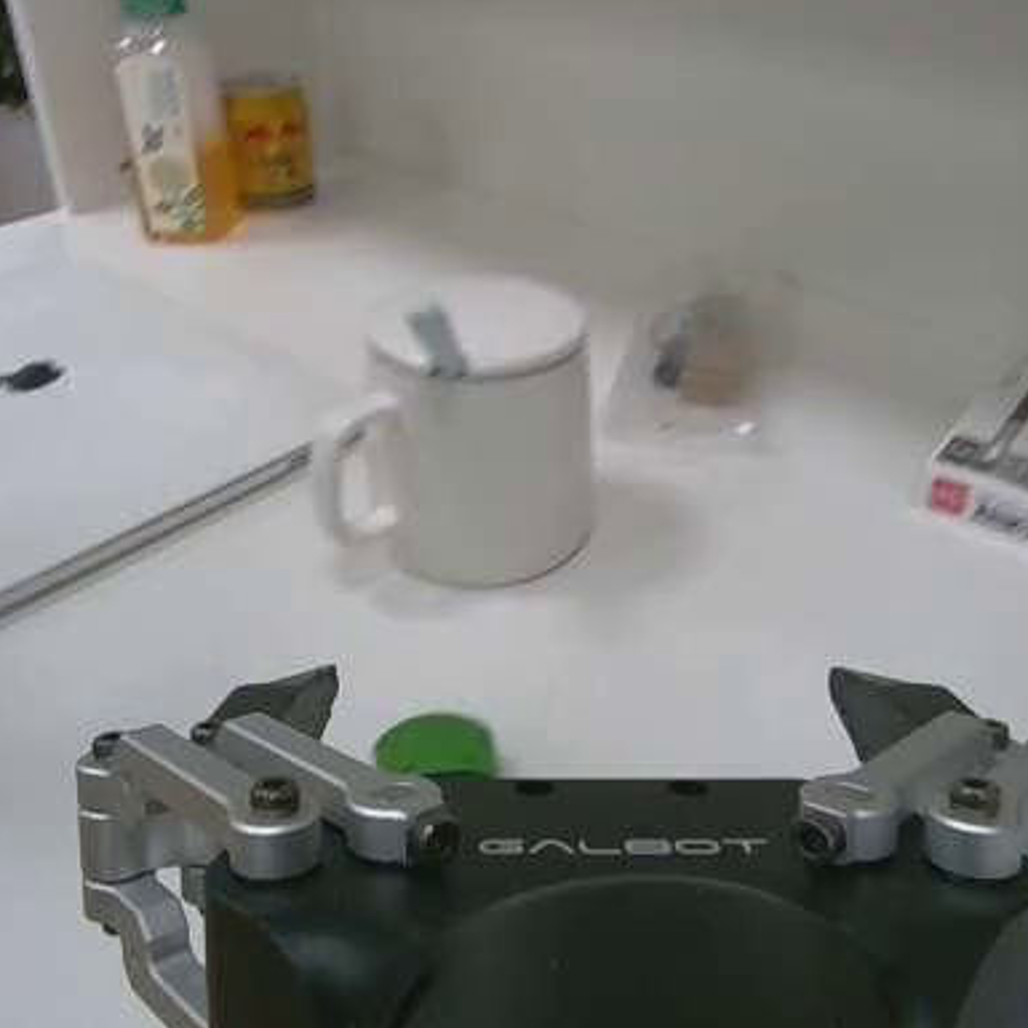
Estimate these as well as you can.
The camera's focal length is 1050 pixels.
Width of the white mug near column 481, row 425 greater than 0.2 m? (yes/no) No
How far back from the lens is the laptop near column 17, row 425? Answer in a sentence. The picture puts the laptop near column 17, row 425 at a depth of 0.502 m.
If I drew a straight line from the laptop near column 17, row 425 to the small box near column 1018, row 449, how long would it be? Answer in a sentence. Taking depth into account, the laptop near column 17, row 425 and the small box near column 1018, row 449 are 0.465 m apart.
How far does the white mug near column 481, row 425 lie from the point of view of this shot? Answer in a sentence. The white mug near column 481, row 425 appears at a camera distance of 0.378 m.
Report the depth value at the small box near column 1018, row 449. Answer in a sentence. In camera coordinates, the small box near column 1018, row 449 has a depth of 0.457 m.
